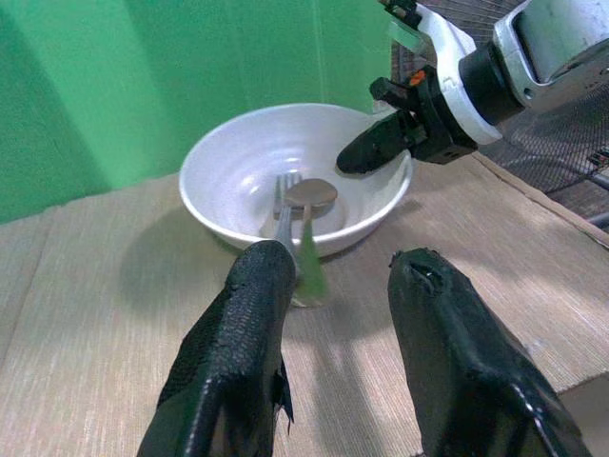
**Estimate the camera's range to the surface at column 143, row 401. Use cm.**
about 21.2cm

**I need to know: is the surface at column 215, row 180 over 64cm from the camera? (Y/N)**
N

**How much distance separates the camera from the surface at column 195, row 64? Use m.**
about 0.344m

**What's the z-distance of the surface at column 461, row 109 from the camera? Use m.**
about 0.216m

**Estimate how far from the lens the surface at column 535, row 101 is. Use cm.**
about 19.9cm

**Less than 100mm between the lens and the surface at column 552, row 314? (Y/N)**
N

